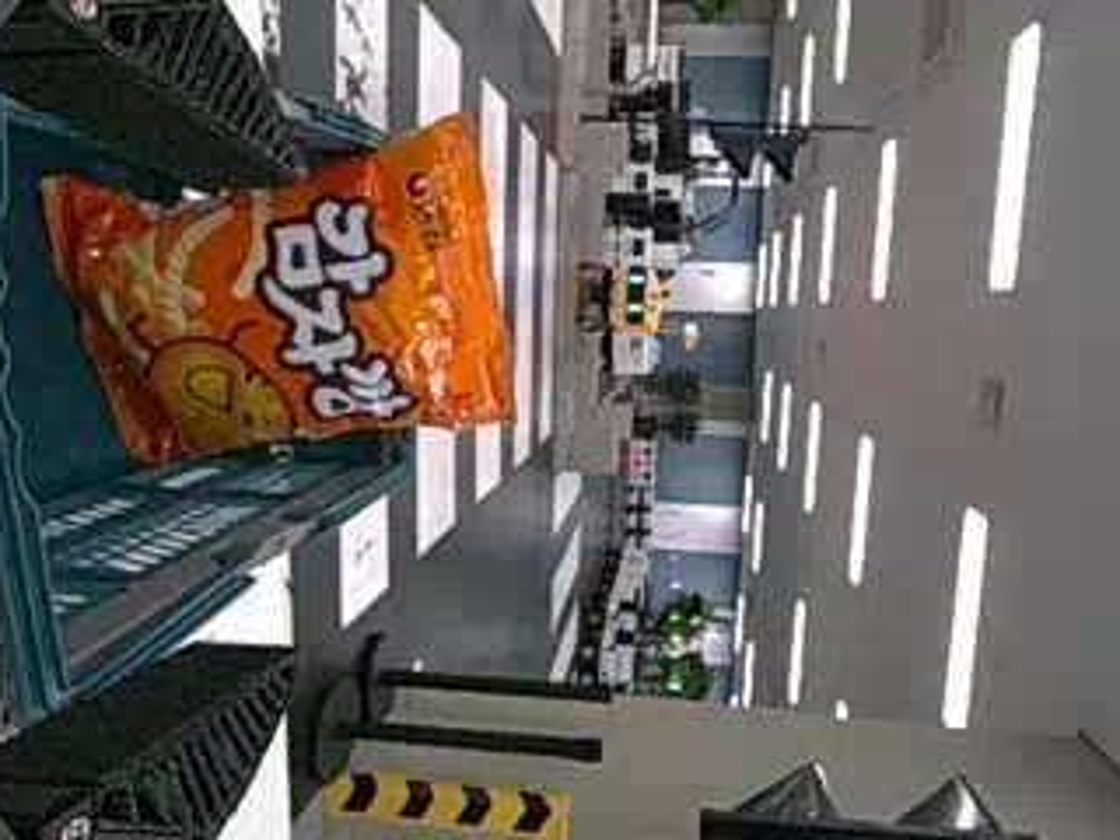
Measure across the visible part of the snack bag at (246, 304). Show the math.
True span ~ 21.7 cm
Edges: (81, 329), (489, 268)
Span in pixels = sqrt((489 - 81)**2 + (329 - 268)**2) = 413 px
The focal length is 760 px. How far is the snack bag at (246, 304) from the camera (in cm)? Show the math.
Depth = focal length * true span / span in pixels = 760 * 21.7 / 413 = 39.9 cm
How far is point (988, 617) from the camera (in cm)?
375.3
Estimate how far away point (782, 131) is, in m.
5.998
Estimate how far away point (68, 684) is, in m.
0.206
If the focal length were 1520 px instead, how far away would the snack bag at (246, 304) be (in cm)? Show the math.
Depth = focal length * true span / span in pixels = 1520 * 21.7 / 413 = 79.9 cm
